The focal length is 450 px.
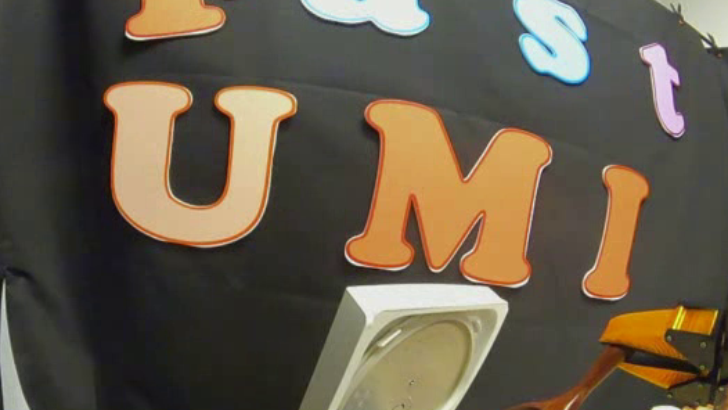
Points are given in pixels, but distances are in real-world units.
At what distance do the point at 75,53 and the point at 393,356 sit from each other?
804 millimetres

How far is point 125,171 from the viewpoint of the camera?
2.264 ft

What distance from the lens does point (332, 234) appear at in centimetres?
72.8

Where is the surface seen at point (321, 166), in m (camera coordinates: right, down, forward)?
(-0.066, -0.070, 0.719)

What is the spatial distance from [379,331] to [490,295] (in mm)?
174

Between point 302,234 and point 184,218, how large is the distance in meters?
0.204

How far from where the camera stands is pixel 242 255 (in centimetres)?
72.0

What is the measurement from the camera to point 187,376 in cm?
74.0

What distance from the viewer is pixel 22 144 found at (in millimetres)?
642

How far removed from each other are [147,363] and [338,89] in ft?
2.271

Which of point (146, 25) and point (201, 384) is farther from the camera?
point (201, 384)

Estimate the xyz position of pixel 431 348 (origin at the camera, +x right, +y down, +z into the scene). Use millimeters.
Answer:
(74, 153, 417)

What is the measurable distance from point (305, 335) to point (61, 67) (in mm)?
745

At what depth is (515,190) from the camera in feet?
2.564

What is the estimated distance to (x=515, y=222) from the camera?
0.784 metres

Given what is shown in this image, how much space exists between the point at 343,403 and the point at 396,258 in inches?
15.78

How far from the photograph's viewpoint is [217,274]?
722 mm

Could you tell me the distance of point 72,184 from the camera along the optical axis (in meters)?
0.700

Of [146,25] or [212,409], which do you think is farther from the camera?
[212,409]

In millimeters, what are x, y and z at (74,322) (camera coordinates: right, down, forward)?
(-570, 262, 712)
